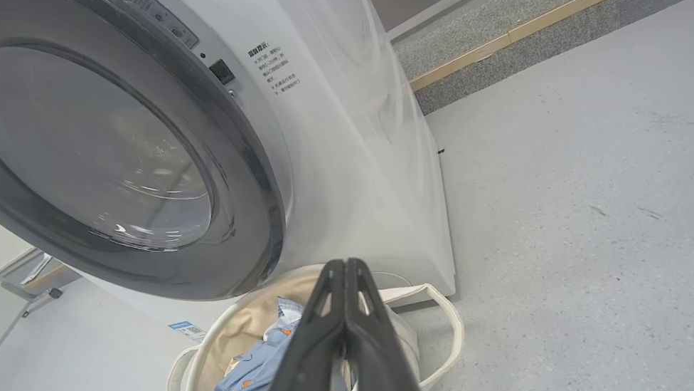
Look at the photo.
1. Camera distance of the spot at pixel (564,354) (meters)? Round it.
0.44 m
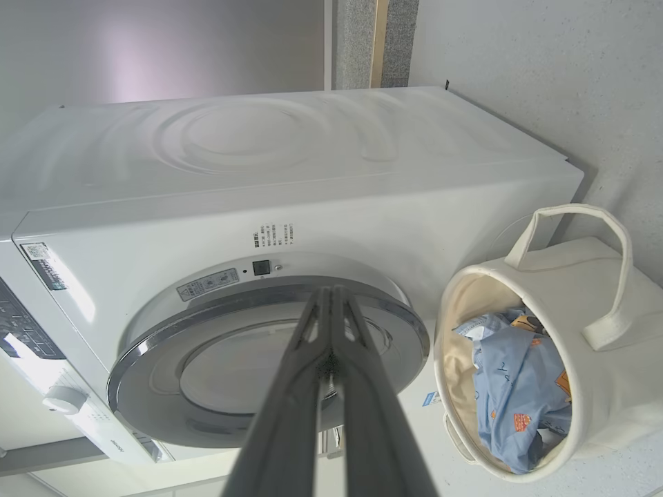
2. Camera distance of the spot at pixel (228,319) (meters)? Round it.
0.37 m
